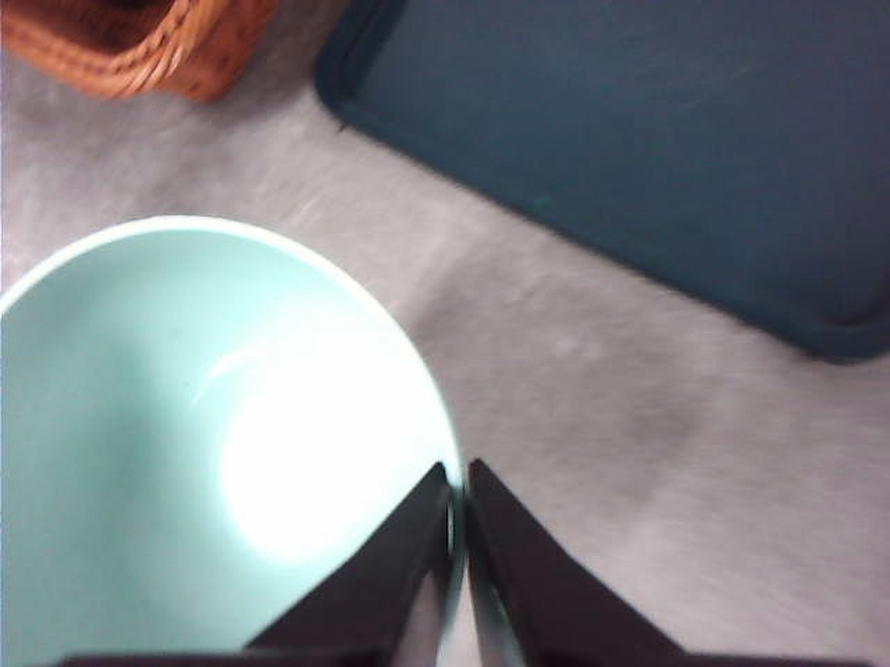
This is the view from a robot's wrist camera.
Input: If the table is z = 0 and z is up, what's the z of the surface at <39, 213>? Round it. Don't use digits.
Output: Zero centimetres
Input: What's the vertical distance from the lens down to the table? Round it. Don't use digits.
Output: Twenty-five centimetres
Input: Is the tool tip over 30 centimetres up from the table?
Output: No
